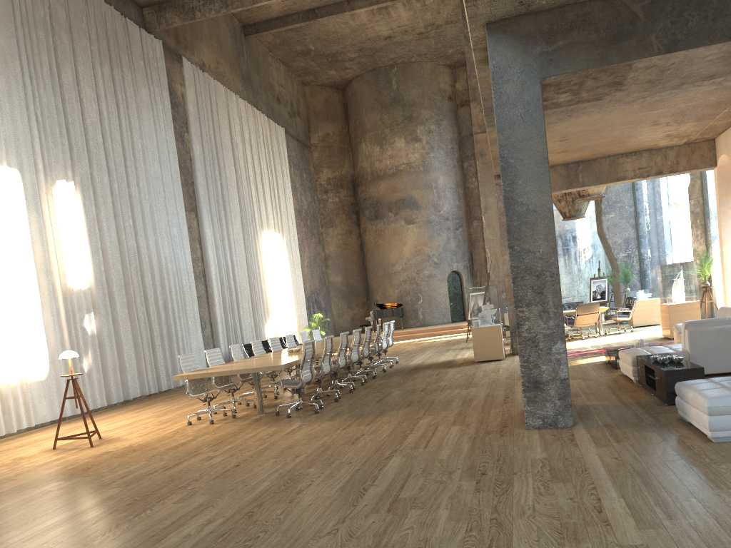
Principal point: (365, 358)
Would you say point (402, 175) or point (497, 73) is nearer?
point (497, 73)

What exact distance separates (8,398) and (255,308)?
33.8ft

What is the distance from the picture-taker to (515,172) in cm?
590

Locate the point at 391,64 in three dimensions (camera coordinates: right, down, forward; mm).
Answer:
(1107, -12502, 26645)

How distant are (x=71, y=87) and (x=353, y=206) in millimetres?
17745

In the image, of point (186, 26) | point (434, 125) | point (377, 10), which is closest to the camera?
point (186, 26)

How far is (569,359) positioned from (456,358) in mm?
3276

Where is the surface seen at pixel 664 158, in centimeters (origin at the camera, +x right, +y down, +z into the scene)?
(597, -400, 1253)

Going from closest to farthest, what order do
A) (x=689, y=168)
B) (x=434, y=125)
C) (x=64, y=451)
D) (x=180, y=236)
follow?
1. (x=64, y=451)
2. (x=689, y=168)
3. (x=180, y=236)
4. (x=434, y=125)

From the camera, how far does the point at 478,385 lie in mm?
9571

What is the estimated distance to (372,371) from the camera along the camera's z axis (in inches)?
483

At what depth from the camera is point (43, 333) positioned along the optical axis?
10922 mm

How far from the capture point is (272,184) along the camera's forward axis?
22323 mm

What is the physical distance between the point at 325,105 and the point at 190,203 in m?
13.9

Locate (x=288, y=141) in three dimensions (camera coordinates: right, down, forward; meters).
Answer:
(-3.09, -8.66, 25.02)

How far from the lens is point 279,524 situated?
4.17 m

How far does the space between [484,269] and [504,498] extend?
2531cm

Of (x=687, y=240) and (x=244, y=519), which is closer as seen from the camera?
(x=244, y=519)

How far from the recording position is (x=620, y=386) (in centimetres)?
798

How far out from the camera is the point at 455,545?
3454 millimetres

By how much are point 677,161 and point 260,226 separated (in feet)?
42.1

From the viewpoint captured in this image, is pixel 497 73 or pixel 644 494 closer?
pixel 644 494

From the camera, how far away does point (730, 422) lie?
15.8 ft
